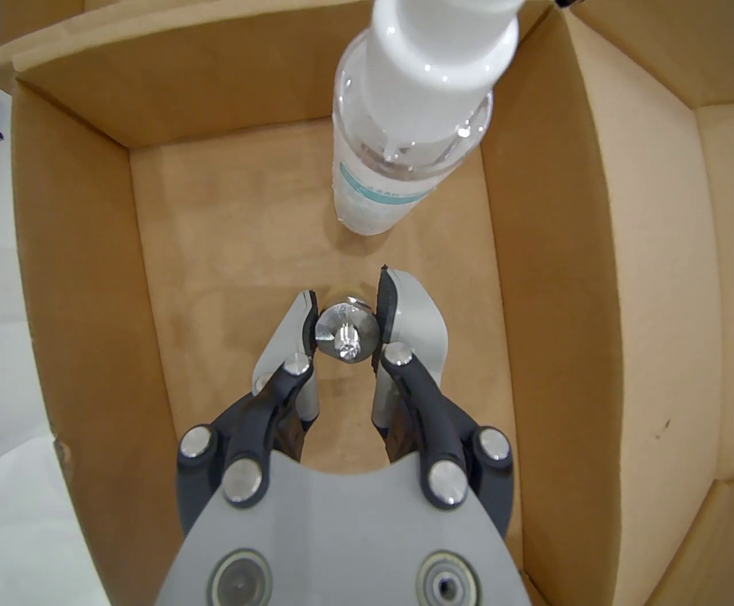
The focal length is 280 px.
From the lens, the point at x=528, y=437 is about 161 millimetres away.
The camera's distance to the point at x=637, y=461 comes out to 111 millimetres.
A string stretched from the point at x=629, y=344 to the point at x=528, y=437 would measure 88 millimetres.
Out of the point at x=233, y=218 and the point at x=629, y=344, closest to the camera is the point at x=629, y=344.
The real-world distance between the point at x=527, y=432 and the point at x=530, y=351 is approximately 53 millimetres.
